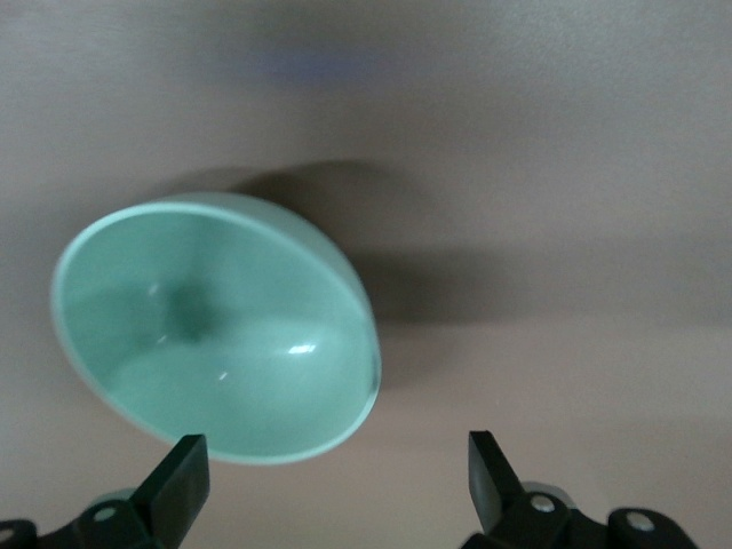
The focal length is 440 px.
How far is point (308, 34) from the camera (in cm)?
16.0
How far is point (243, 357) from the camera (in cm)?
23.6
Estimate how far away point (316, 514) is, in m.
0.32
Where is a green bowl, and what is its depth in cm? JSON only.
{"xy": [219, 325], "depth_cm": 23.1}
